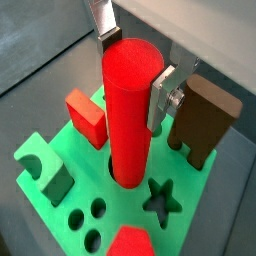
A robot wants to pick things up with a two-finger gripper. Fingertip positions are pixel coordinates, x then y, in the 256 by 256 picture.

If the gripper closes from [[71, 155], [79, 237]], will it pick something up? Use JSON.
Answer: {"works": false, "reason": "slips"}

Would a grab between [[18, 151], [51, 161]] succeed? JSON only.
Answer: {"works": false, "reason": "finger_hits_object"}

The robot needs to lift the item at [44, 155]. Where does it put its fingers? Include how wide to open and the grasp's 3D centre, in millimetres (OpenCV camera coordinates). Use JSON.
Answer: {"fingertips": [[46, 139], [50, 212]], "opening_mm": 86, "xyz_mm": [-109, 47, 219]}

